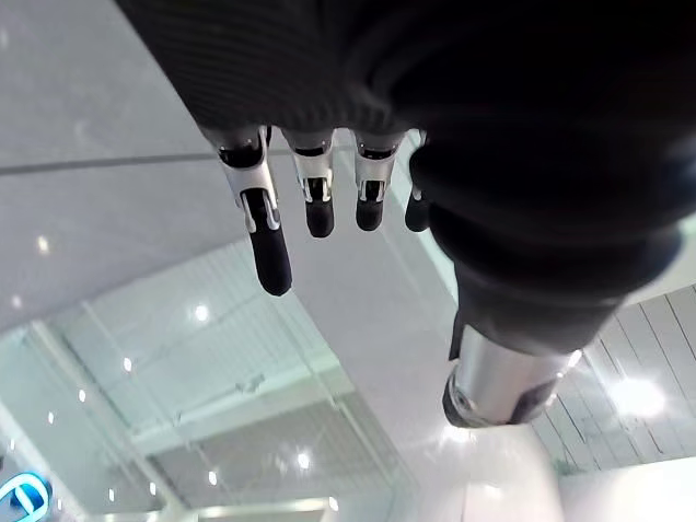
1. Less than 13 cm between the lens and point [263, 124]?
Yes.
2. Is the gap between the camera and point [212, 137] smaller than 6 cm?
No.
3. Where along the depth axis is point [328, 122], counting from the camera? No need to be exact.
8 cm, roughly.
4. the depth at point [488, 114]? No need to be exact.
Its depth is about 5 cm.
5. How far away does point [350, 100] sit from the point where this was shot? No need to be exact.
Approximately 7 cm.
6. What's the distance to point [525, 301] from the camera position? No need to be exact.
Looks like 7 cm.
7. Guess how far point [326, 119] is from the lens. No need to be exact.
Close to 8 cm.
